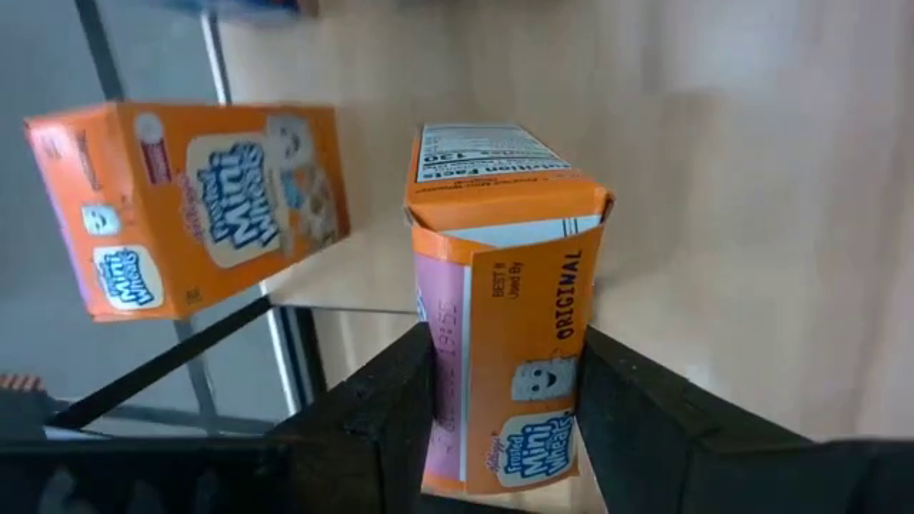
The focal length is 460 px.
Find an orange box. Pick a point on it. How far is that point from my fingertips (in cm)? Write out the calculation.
Where the fingertips would meet: at (504, 342), depth ≈ 11.0 cm
Orange box: at (503, 306), depth ≈ 8.4 cm
Forward = object depth - fingertip depth = 8.4 - 11.0 = -2.6 cm
Right of the fingertips ≈ -0.3 cm
Down from the fingertips ≈ -1.1 cm
Distance = √(forward² + right² + down²) = √((-2.6)² + (-0.3)² + (-1.1)²) = 2.8 cm
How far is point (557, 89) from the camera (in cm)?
21.5
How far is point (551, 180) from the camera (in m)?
0.090
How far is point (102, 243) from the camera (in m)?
0.152
